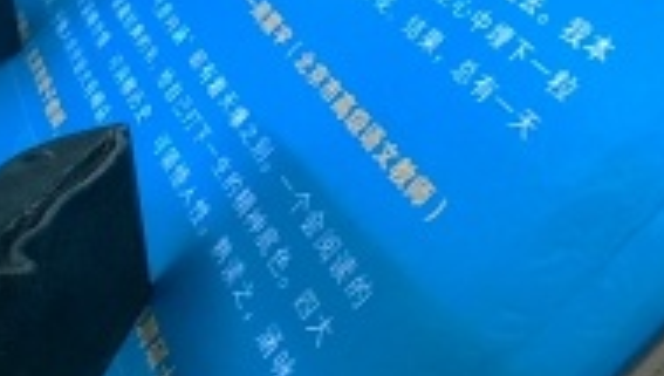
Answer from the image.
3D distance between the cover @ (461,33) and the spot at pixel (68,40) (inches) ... 3.1
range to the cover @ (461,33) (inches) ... 3.5
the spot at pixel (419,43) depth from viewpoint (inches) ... 3.7
